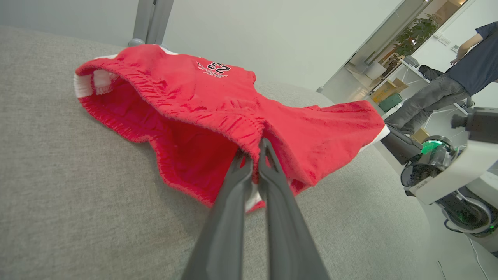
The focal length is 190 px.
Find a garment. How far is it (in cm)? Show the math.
Pixel: (186, 93)
Edges: (77, 97), (340, 167)
Size in the image = sqrt((340 - 77)**2 + (167 - 97)**2) = 272 px
Real size ~ 26.0 cm
Depth = focal length * real size / size in the image = 190 * 26.0 / 272 = 18.2 cm
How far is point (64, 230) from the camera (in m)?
0.11
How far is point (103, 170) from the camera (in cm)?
14.2
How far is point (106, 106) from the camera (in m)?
0.18
